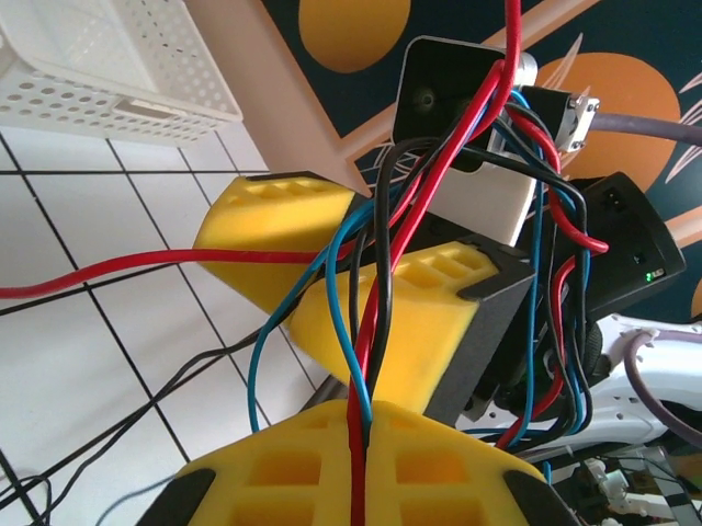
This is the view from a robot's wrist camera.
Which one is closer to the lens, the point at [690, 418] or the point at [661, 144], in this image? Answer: point at [690, 418]
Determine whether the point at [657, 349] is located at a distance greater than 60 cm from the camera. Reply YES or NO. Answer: NO.
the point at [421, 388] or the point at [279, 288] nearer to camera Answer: point at [421, 388]
